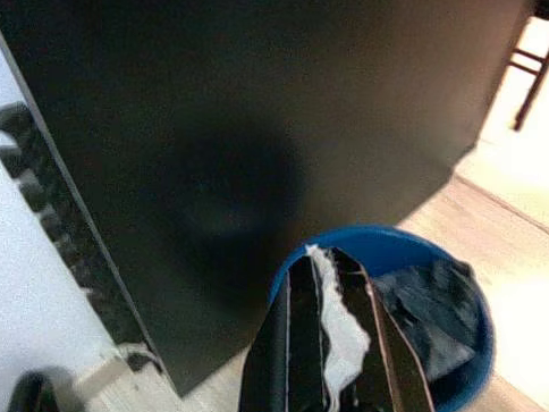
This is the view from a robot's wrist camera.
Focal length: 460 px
the spot at pixel (394, 206) depth estimate: 0.92 metres
camera-to-blue bucket at pixel (463, 375) distance: 0.60 metres
depth reading for the spot at pixel (0, 104): 0.41 metres
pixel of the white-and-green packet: not visible
